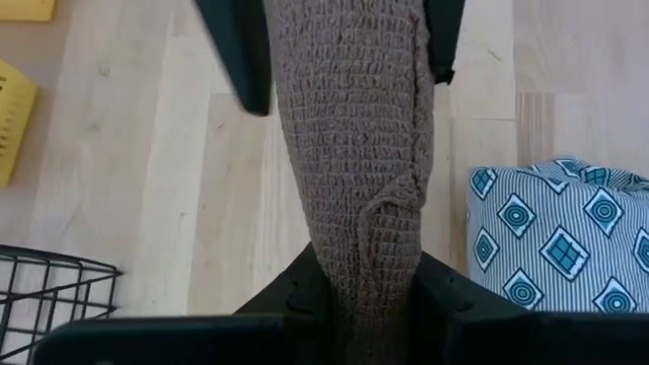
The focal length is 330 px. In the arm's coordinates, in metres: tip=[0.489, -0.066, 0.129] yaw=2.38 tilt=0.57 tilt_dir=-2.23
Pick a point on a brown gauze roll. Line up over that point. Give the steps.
Brown gauze roll: pixel (355, 77)
Where the gripper would land: (357, 242)
Error right in the picture ~ -0.001 m
Error up in the picture ~ 0.033 m
Picture right, in the arm's axes = (cos(yaw), sin(yaw)) = (cos(2.38), sin(2.38)) = (-0.724, 0.690)
Picture up, in the arm's axes = (-sin(yaw), cos(yaw)) = (-0.690, -0.724)
Move = error right * picture right + error up * picture up = -0.001 * (-0.724, 0.690) + 0.033 * (-0.690, -0.724) = (-0.022, -0.025) m
New position = tip + move = (0.489, -0.066) + (-0.022, -0.025) = (0.467, -0.091) m
Length of the move = sqrt((-0.022)**2 + (-0.025)**2) = 0.033 m
Lined up before moving (within 0.02 m)? 0.033 >= 0.02, so no
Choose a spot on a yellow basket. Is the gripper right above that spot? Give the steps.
Yellow basket: pixel (18, 87)
Where the gripper would land: (357, 242)
Error right in the picture ~ -0.271 m
Error up in the picture ~ 0.131 m
Picture right, in the arm's axes = (cos(yaw), sin(yaw)) = (cos(2.38), sin(2.38)) = (-0.724, 0.690)
Picture up, in the arm's axes = (-sin(yaw), cos(yaw)) = (-0.690, -0.724)
Move = error right * picture right + error up * picture up = -0.271 * (-0.724, 0.690) + 0.131 * (-0.690, -0.724) = (0.106, -0.282) m
New position = tip + move = (0.489, -0.066) + (0.106, -0.282) = (0.595, -0.348) m
Length of the move = sqrt(0.106**2 + (-0.282)**2) = 0.301 m
Lined up (within 0.02 m)? 0.301 >= 0.02, so no
